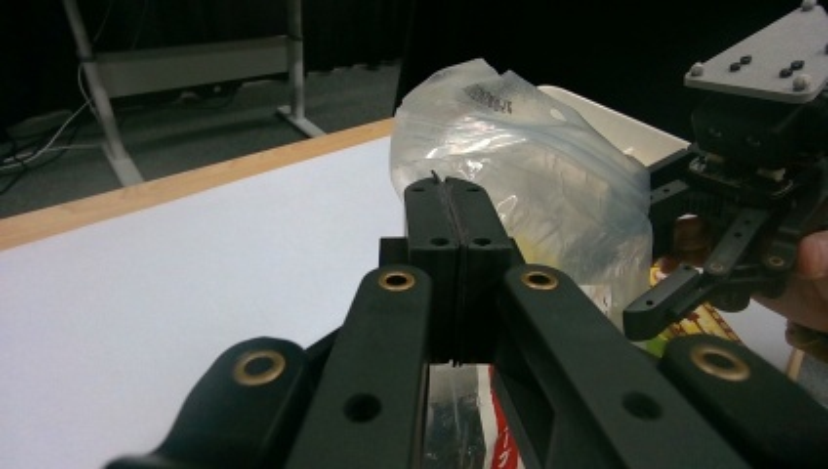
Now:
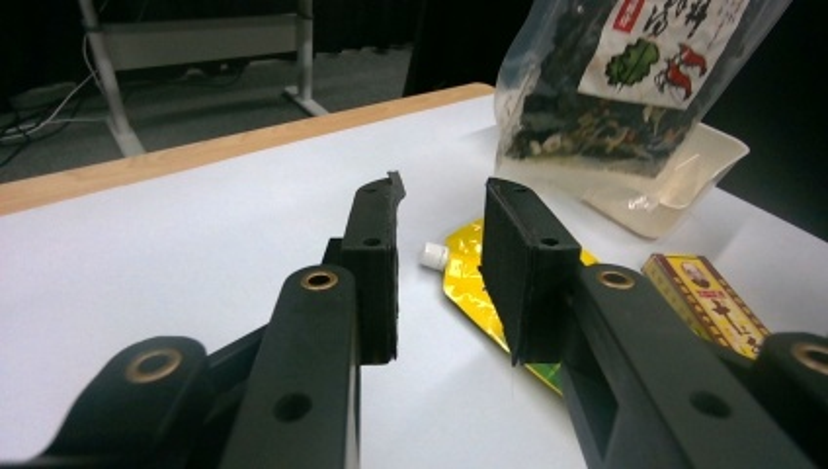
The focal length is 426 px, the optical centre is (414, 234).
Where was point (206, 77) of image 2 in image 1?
[199, 99]
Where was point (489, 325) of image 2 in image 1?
hidden
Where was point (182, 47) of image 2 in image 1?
[175, 73]
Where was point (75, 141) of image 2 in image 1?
[71, 168]
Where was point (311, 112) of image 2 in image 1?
[305, 131]
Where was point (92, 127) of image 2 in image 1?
[89, 154]
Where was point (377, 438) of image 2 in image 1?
hidden
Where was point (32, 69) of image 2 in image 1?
[28, 99]
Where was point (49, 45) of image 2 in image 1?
[45, 76]
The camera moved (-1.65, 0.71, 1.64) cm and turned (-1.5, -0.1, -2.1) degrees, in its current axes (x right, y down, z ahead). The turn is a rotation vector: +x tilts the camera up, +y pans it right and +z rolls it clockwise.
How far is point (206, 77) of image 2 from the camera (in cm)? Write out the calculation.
In image 1: (199, 99)
Lens distortion: small
Corrected for the turn = (199, 99) rotated by (1.5, 0.1, 2.1) degrees = (203, 79)
Disparity in x = 203 - 206 = -3 px, too small to triangulate
Depth ≈ 205.4 cm
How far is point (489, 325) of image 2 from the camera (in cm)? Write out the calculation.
In image 1: hidden, so can't triangulate
Depth ≈ 31.9 cm
